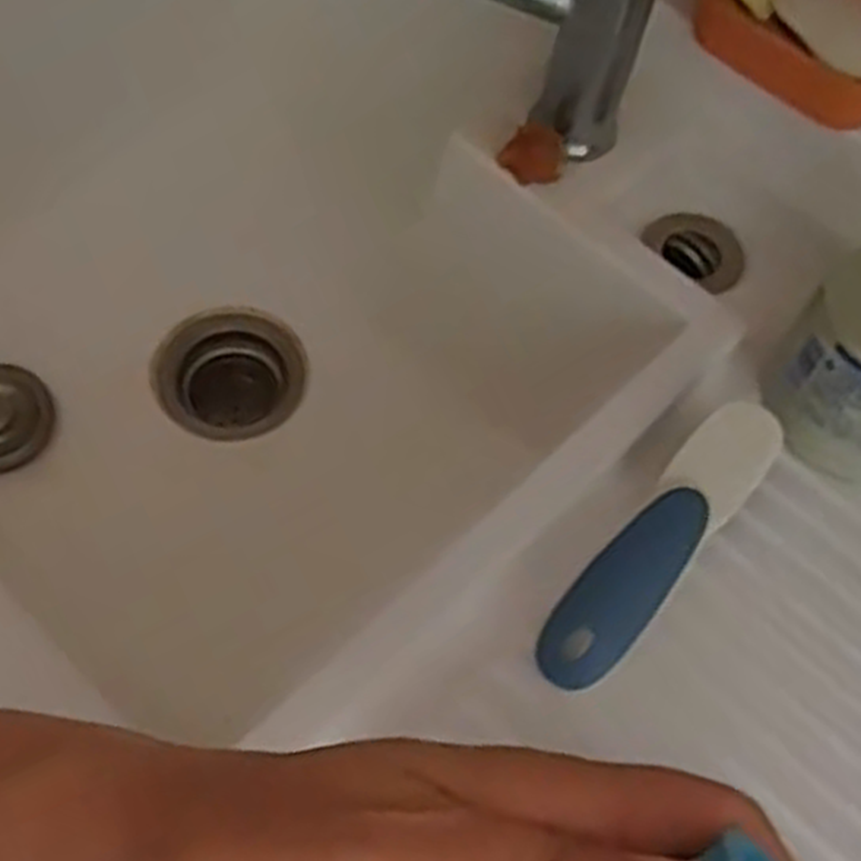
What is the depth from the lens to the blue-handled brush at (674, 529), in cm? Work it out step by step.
Edge pixels: (764, 407), (549, 683)
True size across the view ~ 16.7 cm
Size in pixels = sqrt((764 - 549)**2 + (683 - 407)**2) = 350 px
Focal length ~ 1100 px
Distance from the camera = focal length * true size / size in pixels = 1100 * 16.7 / 350 = 52.5 cm
